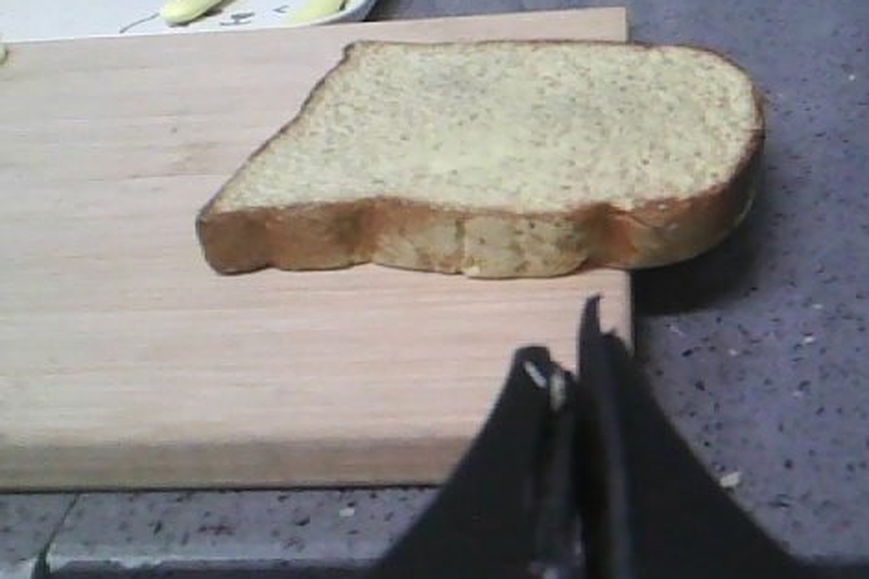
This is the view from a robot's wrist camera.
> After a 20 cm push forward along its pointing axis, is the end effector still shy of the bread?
Nope.
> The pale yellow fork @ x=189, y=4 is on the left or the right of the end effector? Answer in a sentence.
To bring the tool in line with the pale yellow fork @ x=189, y=4, nudge it left.
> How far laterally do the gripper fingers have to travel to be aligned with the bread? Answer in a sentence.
The lateral offset of the bread from the gripper fingertips is 0.6 cm left.
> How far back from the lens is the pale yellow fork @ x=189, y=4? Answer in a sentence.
In this image, the depth of the pale yellow fork @ x=189, y=4 is roughly 45.9 cm.
